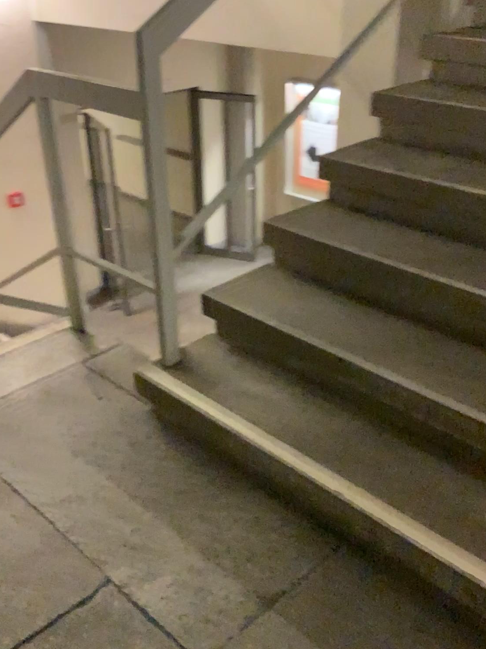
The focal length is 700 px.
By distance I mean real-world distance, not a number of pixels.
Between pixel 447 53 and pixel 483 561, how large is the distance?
192 cm

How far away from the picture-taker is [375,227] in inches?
91.1

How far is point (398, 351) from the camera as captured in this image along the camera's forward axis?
6.27 feet

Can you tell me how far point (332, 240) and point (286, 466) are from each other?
772mm

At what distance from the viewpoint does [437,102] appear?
7.81 ft

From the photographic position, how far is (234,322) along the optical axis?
219 centimetres

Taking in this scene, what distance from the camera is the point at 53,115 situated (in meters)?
2.31

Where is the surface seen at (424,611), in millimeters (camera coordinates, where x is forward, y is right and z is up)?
(1539, 401, -633)

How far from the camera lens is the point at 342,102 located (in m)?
4.05

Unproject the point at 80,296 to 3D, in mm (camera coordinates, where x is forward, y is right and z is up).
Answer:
(2537, -585, 102)

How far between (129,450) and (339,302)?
779 millimetres

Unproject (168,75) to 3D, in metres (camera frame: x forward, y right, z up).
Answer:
(4.03, -0.42, 1.42)

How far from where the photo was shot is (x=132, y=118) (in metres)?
2.07

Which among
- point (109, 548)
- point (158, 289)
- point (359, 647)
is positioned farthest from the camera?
point (158, 289)

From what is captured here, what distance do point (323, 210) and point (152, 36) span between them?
0.96 m

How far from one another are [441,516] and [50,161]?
1676 millimetres

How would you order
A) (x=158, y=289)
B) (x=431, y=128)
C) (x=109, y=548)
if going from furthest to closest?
(x=431, y=128) > (x=158, y=289) > (x=109, y=548)

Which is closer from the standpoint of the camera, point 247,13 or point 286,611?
point 286,611

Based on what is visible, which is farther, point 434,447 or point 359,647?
point 434,447

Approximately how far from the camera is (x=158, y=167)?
1.86m

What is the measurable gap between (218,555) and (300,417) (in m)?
0.43

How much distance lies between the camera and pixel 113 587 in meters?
1.62
